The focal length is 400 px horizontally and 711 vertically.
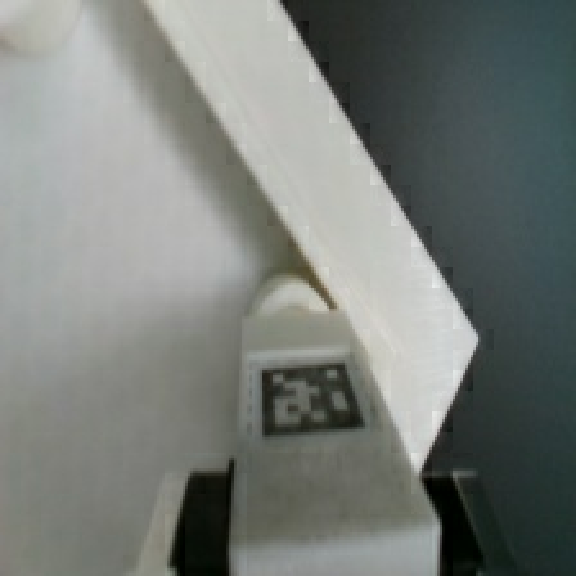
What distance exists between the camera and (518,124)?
0.533 ft

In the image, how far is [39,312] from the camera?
140 millimetres

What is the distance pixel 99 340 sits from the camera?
5.62 inches

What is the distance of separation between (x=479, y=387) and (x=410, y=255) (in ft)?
0.201

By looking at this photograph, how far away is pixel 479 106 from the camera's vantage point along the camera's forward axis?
160 mm

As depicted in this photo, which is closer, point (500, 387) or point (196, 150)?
point (196, 150)

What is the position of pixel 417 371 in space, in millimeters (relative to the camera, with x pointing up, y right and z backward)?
(-16, 41, -132)

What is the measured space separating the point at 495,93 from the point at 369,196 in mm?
71

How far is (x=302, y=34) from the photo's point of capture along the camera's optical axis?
5.92 inches

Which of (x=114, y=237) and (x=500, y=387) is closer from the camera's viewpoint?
(x=114, y=237)

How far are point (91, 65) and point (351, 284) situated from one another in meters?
0.097

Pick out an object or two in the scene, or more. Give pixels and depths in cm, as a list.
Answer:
- leg (333,153): 12.4 cm
- tray (387,219): 12.8 cm

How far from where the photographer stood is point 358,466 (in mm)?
71

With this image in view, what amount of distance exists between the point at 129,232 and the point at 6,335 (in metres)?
0.046

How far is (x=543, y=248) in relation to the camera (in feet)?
0.547

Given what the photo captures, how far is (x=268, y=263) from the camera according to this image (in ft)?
0.485

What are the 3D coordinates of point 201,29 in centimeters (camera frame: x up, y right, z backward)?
(4.1, -2.6, -11.8)

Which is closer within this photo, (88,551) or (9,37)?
(9,37)
